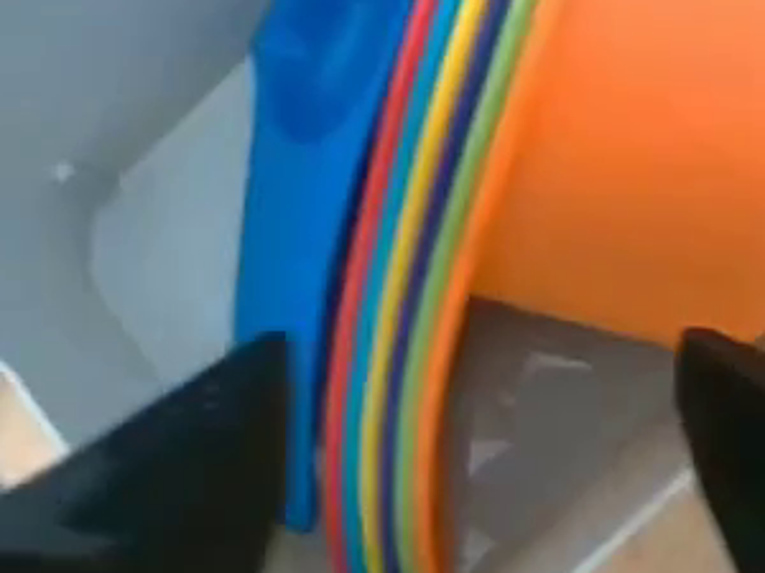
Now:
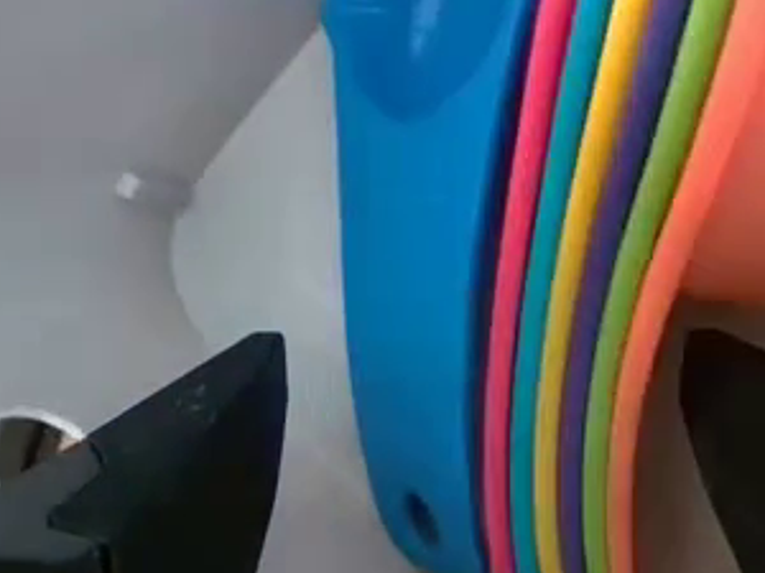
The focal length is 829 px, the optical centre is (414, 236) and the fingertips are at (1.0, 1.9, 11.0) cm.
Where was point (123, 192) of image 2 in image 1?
[57, 176]
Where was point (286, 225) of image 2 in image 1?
[194, 227]
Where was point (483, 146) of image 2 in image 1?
[347, 177]
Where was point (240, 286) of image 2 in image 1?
[148, 272]
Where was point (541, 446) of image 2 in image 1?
[368, 425]
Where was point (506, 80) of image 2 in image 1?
[368, 128]
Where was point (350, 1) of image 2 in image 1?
[275, 42]
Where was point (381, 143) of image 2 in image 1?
[282, 159]
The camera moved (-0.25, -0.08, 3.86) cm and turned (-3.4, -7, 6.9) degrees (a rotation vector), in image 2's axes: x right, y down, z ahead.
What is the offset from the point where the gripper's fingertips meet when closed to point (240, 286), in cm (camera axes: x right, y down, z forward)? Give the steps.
In image 1: (148, 272)
Lens distortion: too large to triangulate
Depth by eye ≈ 16.0 cm
Right of the camera = (x - centre x) * depth / focal length = (240 - 414) * 16.0 / 829 = -3.4 cm
Down from the camera = (y - centre y) * depth / focal length = (286 - 236) * 16.0 / 829 = 1.0 cm
Offset = (right, down, depth) - fingertips = (-3.4, 1.0, 16.0) - (1.0, 1.9, 11.0) = (-4.4, -0.9, 5.0) cm
Would the fingertips close on that exact spot? no
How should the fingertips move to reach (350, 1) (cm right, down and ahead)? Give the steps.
In image 1: (275, 42)
Lens distortion: small
With the camera's turn undone = (275, 42) rotated by (3.4, 7, -6.9) degrees = (351, 5)
Shift in y = 5 - 1 = 4 px, too small to triangulate
Depth by eye ≈ 14.0 cm
Right of the camera = (x - centre x) * depth / focal length = (350 - 414) * 14.0 / 829 = -1.1 cm
Down from the camera = (y - centre y) * depth / focal length = (1 - 236) * 14.0 / 829 = -4.0 cm
Offset = (right, down, depth) - fingertips = (-1.1, -4.0, 14.0) - (1.0, 1.9, 11.0) = (-2.1, -5.9, 3.0) cm
Would the fingertips close on that exact spot? no
